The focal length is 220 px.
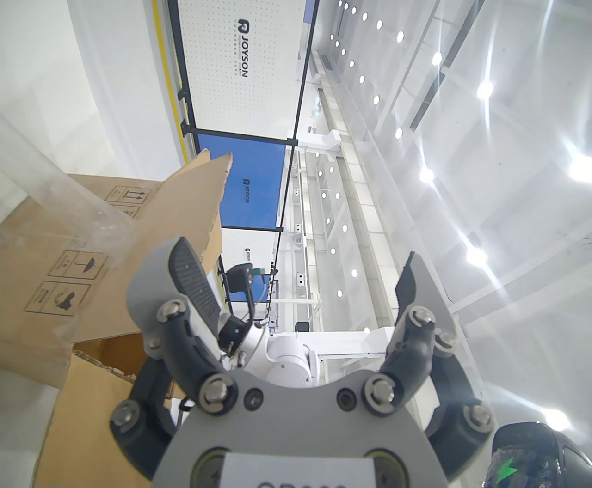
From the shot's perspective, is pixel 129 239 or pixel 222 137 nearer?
pixel 129 239

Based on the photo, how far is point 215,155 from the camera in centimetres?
248.7

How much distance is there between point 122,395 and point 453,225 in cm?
601.1

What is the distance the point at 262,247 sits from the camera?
3869mm

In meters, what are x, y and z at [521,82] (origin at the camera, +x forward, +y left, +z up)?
(3.234, -3.653, 2.705)

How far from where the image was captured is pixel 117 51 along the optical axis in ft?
3.740

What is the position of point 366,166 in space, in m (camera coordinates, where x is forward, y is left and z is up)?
(8.078, -2.387, 2.878)

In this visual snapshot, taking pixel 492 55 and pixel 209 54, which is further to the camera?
pixel 492 55

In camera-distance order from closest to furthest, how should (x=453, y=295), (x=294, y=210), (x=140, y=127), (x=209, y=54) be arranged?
(x=140, y=127) → (x=209, y=54) → (x=453, y=295) → (x=294, y=210)

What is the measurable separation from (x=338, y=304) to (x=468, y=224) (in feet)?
16.679

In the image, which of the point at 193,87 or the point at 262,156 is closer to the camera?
the point at 193,87

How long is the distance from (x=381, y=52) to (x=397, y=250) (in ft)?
21.479

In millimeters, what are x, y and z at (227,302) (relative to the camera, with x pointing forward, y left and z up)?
(5276, 1768, -1411)

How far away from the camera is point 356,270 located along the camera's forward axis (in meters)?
7.701

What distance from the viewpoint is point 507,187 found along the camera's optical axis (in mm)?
3779

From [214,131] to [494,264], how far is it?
5.198 metres

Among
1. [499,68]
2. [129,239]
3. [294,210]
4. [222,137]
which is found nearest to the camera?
[129,239]

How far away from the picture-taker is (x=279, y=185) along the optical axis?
2.863 metres

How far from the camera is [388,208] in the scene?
709.8 centimetres

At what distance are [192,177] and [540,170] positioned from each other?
498.8cm

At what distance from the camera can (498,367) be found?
151.85 inches

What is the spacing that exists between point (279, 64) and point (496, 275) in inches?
196.15

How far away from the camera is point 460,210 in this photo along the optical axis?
481.3 cm
